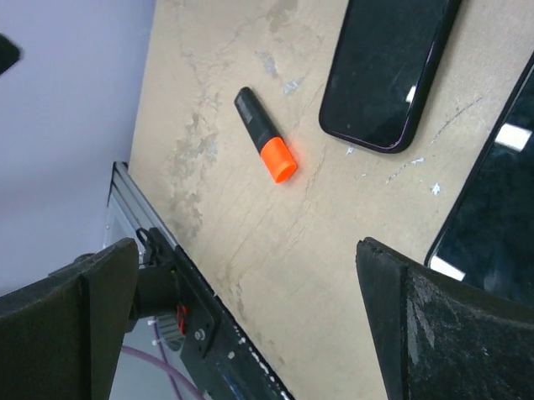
The estimated depth of the orange-tipped marker from the camera is 31.6 cm.
The lateral offset of the black phone at x=394, y=34 from the gripper fingertips is 9.3 cm to the right.
The remaining forward travel before the fingers are even with the black phone at x=394, y=34 is 14.9 cm.
For alignment with the orange-tipped marker, the direction of travel is right.
